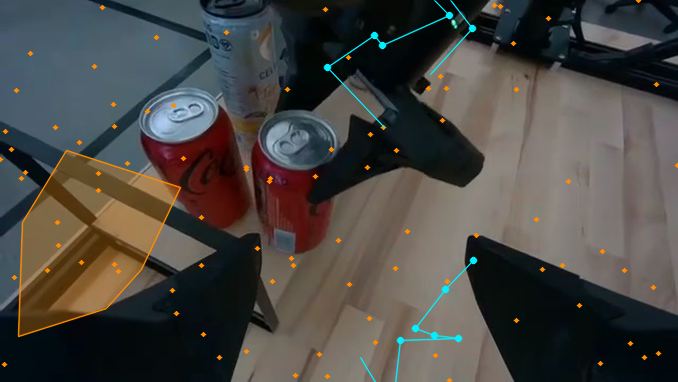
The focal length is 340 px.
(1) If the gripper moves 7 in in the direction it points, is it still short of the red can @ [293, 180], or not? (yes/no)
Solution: no
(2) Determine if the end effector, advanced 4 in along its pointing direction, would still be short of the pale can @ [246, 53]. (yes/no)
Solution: yes
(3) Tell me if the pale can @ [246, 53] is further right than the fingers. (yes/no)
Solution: no
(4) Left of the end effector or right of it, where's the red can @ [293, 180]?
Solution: Left, judging by the image.
